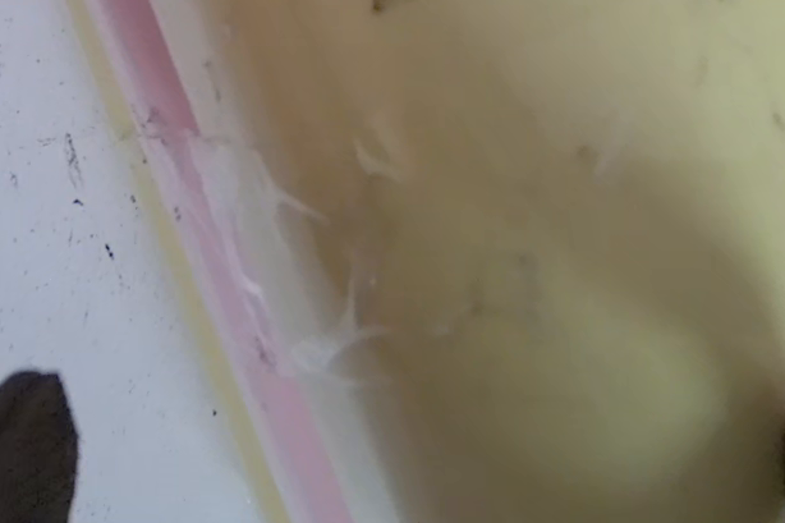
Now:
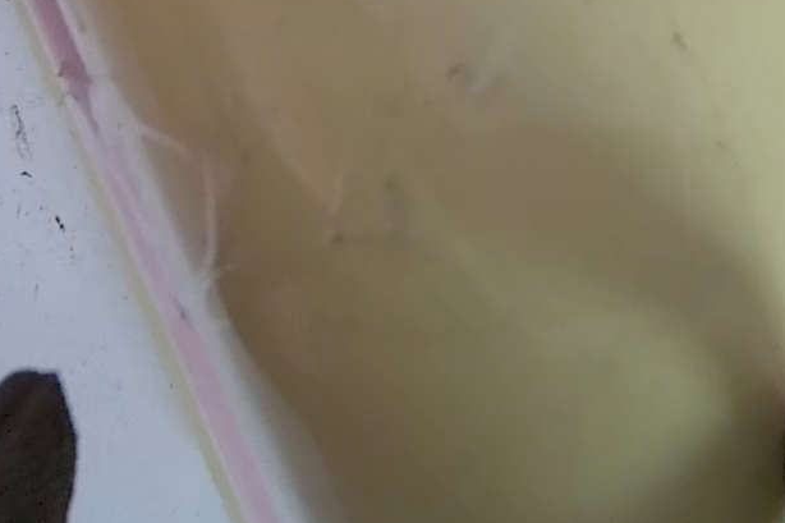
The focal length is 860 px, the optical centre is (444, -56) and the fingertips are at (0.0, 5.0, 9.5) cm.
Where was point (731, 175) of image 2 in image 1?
out of view
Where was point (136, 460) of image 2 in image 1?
[177, 487]
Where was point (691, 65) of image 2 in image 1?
out of view
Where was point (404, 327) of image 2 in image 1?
[546, 397]
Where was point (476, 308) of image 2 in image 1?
[608, 379]
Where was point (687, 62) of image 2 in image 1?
out of view
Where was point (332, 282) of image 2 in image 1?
[470, 352]
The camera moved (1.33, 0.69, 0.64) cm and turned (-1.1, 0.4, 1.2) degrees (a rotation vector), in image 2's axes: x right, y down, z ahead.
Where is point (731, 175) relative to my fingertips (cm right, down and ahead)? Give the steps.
Match in image 1: out of view, so can't triangulate
Estimated depth ≈ 10.0 cm
Right of the camera ≈ 3.3 cm
Down from the camera ≈ 2.5 cm
From the fingertips = (right, down, depth) - fingertips = (3.3, 2.5, 10.0) - (0.0, 5.0, 9.5) = (3.3, -2.5, 0.5) cm
Between the fingers? no
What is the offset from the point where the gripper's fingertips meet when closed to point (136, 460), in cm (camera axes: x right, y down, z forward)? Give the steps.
Match in image 1: (177, 487)
Lens distortion: small
Corrected for the turn = (177, 487) rotated by (1.1, -0.4, -1.2) degrees = (185, 471)
Parallax in x = 185 - 136 = 49 px
Pixels from centre = 185 - 444 = -259 px
Depth = (focal length * move right - pixels from centre * move ahead) / parallax = (860 * 1.33 - (-259) * 0.64) / 49 = (1143.8 - (-165.76)) / 49 = 1309.56 / 49 = 26.7 cm
Right of the camera ≈ -9.6 cm
Down from the camera ≈ 15.0 cm
From the fingertips = (right, down, depth) - fingertips = (-9.6, 15.0, 26.7) - (0.0, 5.0, 9.5) = (-9.6, 10.0, 17.2) cm
Between the fingers? no
